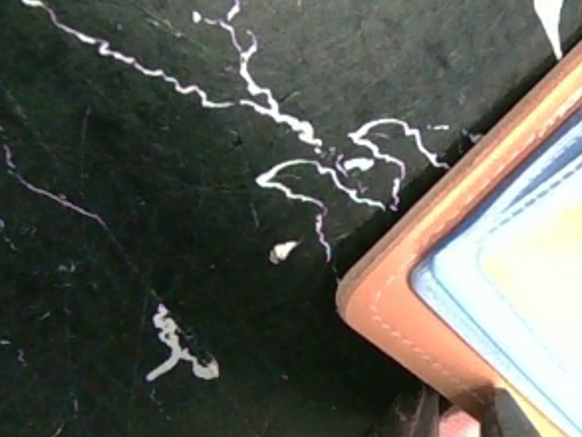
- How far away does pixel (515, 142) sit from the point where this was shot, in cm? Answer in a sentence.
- From where the picture was taken, pixel (515, 142) is about 11.7 cm away.
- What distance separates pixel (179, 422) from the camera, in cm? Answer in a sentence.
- The distance between the lens and pixel (179, 422) is 12.8 cm.
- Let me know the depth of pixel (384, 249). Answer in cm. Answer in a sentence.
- The depth of pixel (384, 249) is 12.0 cm.
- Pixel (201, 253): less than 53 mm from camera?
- no
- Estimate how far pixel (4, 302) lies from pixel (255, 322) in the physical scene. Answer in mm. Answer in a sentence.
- The straight-line distance between pixel (255, 322) and pixel (4, 302) is 32 mm.
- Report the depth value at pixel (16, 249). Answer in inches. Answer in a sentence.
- Measured from the camera, pixel (16, 249) is 4.1 in away.
